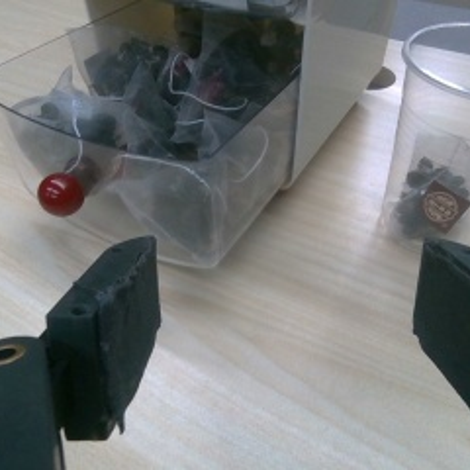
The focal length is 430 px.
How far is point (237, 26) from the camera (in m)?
0.192
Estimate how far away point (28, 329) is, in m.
0.192
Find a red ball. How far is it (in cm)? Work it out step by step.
Pixel: (59, 188)
Edge pixels: (60, 173), (60, 216)
Size in pixels = 216 − 173 = 43 px
Real size ≈ 1.7 cm
Depth = focal length × real size ÷ size in pixels = 430 × 1.7 ÷ 43 = 17.0 cm
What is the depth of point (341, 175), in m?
0.265
